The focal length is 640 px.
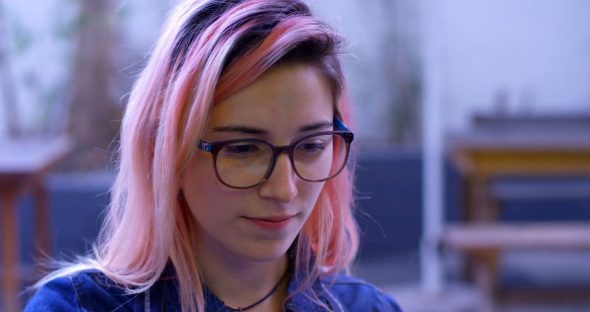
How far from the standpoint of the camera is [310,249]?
1219mm

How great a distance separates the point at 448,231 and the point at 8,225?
2.23 meters

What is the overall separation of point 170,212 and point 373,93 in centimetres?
459

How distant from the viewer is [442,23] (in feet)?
16.6

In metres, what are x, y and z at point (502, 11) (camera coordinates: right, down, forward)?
(1.64, -1.14, 5.03)

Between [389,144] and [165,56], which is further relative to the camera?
[389,144]

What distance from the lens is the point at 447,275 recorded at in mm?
4645

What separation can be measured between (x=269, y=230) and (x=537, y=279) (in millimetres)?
3759

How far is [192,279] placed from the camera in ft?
3.44

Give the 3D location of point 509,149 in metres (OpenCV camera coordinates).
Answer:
(1.29, -0.04, 3.84)

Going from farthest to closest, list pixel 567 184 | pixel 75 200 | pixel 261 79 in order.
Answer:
1. pixel 567 184
2. pixel 75 200
3. pixel 261 79

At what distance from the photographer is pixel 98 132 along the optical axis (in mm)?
5141

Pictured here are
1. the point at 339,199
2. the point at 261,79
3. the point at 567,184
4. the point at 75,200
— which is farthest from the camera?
the point at 567,184

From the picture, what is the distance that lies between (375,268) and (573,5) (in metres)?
2.61

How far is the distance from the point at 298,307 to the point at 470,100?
14.6 ft

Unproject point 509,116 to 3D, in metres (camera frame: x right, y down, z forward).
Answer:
(1.51, -0.28, 4.48)

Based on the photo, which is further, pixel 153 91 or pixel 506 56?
pixel 506 56

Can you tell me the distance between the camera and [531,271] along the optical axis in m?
4.45

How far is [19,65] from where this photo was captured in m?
4.80

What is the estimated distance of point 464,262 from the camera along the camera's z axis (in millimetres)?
4512

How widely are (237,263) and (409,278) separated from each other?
3.61m

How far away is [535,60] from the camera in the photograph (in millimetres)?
5129

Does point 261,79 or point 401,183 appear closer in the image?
point 261,79
